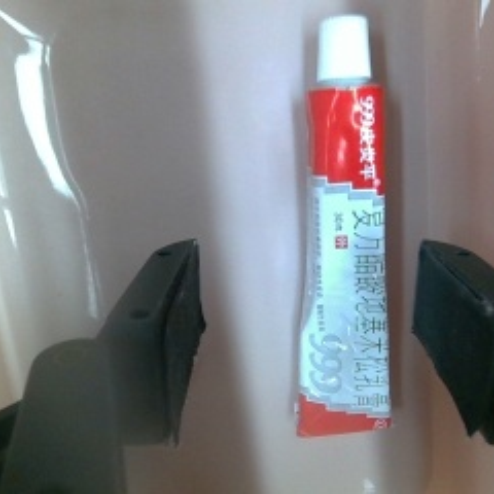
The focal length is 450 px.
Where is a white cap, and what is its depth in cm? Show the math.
Position in the image: (344, 50)
Opposite edges: (320, 48), (367, 48)
Apparent size = 367 − 320 = 47 px
True size ≈ 1.3 cm
Depth = focal length × true size ÷ apparent size = 450 × 1.3 ÷ 47 = 12.4 cm
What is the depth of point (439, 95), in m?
0.136
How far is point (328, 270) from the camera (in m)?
0.135
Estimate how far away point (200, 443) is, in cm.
15.8
